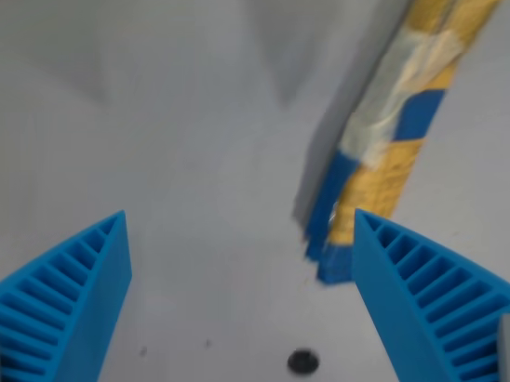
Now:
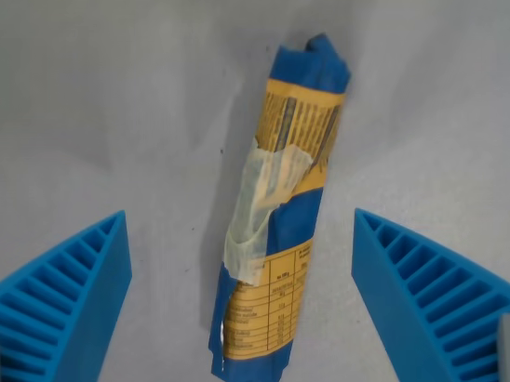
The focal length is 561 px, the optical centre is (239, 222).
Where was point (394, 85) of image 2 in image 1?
out of view
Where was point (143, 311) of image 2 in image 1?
[239, 193]
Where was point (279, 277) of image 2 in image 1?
[393, 167]
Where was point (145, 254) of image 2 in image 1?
[256, 134]
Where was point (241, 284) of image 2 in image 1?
[362, 166]
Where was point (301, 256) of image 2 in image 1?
[413, 152]
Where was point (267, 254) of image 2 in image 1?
[392, 140]
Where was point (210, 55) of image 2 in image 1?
out of view
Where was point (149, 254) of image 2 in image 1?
[259, 135]
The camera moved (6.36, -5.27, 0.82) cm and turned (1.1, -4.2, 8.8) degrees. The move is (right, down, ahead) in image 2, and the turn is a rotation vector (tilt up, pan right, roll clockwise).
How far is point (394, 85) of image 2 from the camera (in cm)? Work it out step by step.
Same point in image 1: out of view, so can't triangulate
Estimated depth: about 22.7 cm
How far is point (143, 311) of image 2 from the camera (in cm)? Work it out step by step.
Same point in image 1: (239, 193)
Lens distortion: small
Corrected for the turn = (239, 193) rotated by (-1.1, 4.2, -8.8) degrees = (276, 201)
Parallax in x = 276 - 143 = 133 px
Pixels from centre = 276 - 239 = 37 px
Depth = (focal length * move right - pixels from centre * move ahead) / parallax = (561 * 6.36 - 37 * 0.82) / 133 = (3567.96 - 30.34) / 133 = 3537.62 / 133 = 26.6 cm
